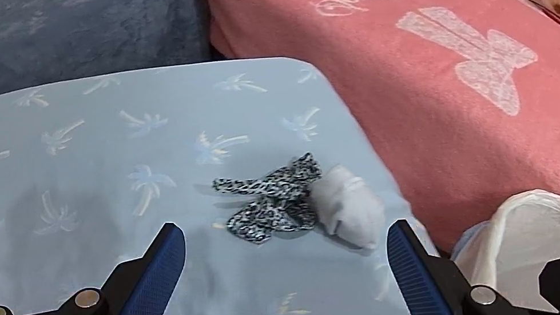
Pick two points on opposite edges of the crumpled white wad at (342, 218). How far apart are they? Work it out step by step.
Real size ≈ 4.8 cm
Opposite edges: (327, 233), (372, 191)
Size in the image = √((372 − 327)² + (233 − 191)²) = 62 px
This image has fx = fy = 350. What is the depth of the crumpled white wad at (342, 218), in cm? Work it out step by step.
Distance = focal length × real size ÷ size in the image = 350 × 4.8 ÷ 62 = 27.1 cm
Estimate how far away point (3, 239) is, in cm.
21.9
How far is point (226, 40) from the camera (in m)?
0.690
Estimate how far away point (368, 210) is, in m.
0.255
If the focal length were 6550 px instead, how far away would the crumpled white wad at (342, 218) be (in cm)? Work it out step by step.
Distance = focal length × real size ÷ size in the image = 6550 × 4.8 ÷ 62 = 507.1 cm
